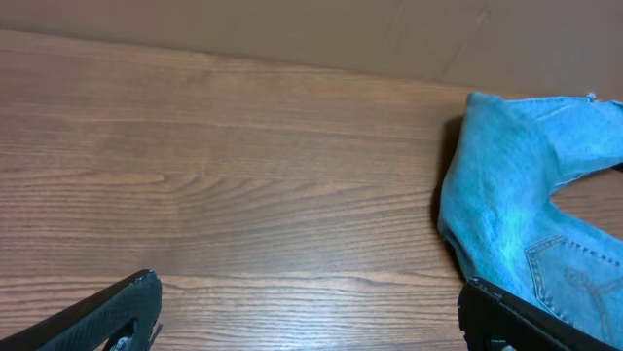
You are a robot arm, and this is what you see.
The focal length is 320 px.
forward distance from the fingertips along the approach axis to the denim at (535, 141): 318 mm.
the denim at (535, 141) lateral position vs fingertips: Right 292 mm.
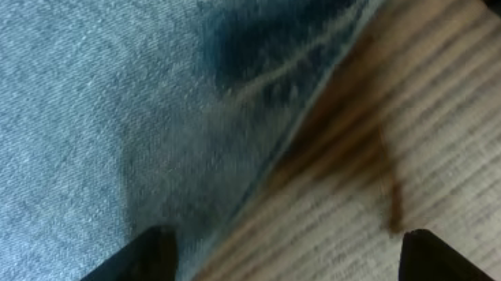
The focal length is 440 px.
forward distance from the fingertips along the approach axis to the denim at (113, 11): 20 mm.
the denim at (113, 11) lateral position vs fingertips: Left 37 mm.
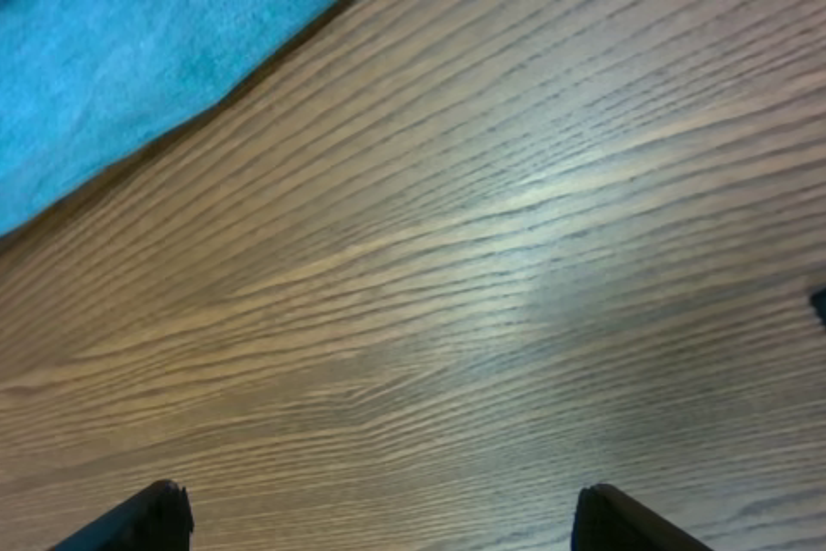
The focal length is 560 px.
forward distance from the fingertips along the approach axis to the denim at (4, 93): 325 mm.
the denim at (4, 93) lateral position vs fingertips: Left 256 mm.
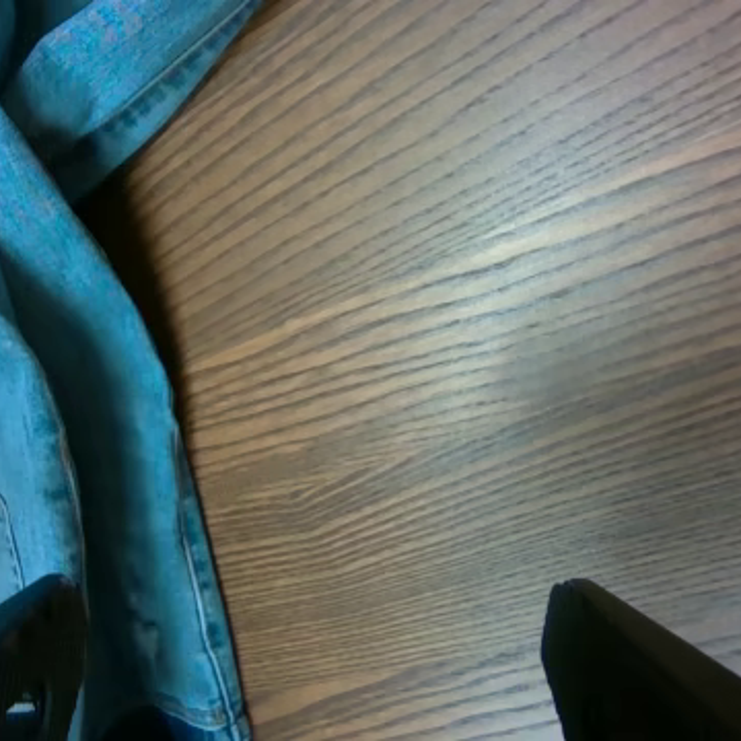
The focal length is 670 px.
forward distance from the fingertips along the approach axis to the denim at (5, 93): 219 mm.
the denim at (5, 93) lateral position vs fingertips: Left 127 mm.
